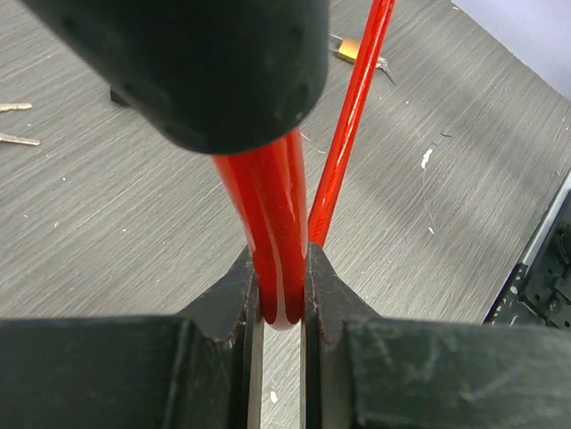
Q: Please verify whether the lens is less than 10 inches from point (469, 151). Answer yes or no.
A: no
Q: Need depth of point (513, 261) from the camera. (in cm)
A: approx. 44.1 centimeters
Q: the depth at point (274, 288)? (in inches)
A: approx. 3.9 inches
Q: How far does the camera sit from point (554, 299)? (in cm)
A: approx. 42.5 centimeters
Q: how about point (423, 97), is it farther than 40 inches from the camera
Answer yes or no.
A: no
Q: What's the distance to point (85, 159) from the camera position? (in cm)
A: approx. 35.6 centimeters
